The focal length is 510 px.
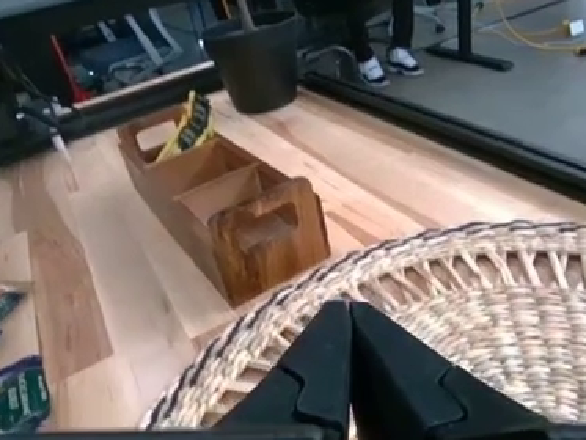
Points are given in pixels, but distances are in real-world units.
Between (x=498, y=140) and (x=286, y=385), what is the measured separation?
0.40 m

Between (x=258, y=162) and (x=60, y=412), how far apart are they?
0.705 feet

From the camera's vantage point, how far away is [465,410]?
2.36 inches

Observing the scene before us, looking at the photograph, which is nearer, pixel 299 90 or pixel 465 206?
pixel 465 206

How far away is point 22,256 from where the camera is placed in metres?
0.44

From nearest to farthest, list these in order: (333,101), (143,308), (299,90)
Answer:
(143,308)
(333,101)
(299,90)

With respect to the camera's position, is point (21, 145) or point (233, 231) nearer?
point (233, 231)

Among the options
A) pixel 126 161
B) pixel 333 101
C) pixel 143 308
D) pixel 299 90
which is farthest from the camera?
pixel 299 90

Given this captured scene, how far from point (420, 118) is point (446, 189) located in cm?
11.8

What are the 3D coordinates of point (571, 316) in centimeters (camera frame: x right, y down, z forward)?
(14.5, 5.0, 25.9)

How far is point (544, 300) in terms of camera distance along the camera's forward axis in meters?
0.27

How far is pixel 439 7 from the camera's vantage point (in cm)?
377.3

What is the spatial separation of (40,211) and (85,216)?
62mm

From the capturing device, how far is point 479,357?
0.816ft

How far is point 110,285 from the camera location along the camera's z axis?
1.235 feet

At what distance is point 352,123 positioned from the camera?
0.55 meters

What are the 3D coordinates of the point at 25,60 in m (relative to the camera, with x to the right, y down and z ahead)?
(-0.497, -0.297, 0.964)

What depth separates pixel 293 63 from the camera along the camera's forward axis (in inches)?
24.91

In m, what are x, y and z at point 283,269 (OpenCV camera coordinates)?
(-0.006, 0.033, 0.338)

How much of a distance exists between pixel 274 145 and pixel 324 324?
0.46m

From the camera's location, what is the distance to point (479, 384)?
68mm

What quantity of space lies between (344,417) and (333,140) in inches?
18.56

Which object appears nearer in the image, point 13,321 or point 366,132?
point 13,321
